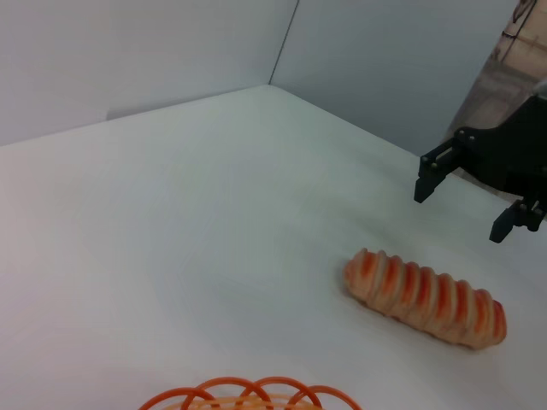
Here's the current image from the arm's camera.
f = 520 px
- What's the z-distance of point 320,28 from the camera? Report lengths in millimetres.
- 819 millimetres
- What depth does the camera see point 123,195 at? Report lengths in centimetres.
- 46.6 centimetres
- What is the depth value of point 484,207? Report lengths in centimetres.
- 71.9 centimetres
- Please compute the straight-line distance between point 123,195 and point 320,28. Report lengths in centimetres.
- 49.1 centimetres
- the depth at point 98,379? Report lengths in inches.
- 11.9 inches
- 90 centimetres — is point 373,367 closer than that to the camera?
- Yes
